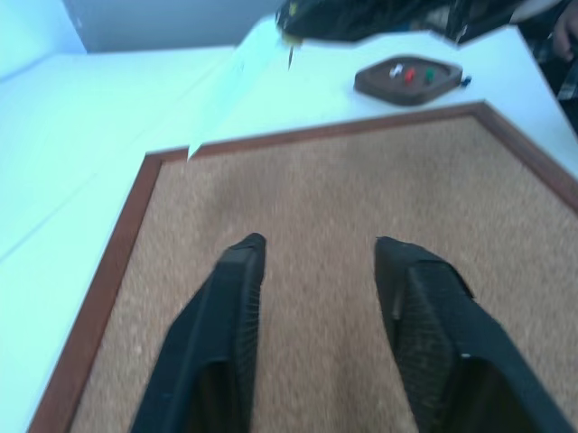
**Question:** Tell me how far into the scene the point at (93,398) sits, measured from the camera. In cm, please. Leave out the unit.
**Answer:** 15.2

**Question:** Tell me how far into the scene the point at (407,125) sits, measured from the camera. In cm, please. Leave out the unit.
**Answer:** 28.9

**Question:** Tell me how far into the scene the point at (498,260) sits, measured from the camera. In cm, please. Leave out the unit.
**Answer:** 17.6

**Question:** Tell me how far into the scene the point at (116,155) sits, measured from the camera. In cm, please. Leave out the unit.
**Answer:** 34.7

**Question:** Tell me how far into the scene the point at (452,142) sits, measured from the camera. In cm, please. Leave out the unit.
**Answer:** 26.0

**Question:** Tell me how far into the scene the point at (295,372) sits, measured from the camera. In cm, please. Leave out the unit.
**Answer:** 14.9

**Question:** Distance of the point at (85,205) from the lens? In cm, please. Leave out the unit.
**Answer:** 28.9

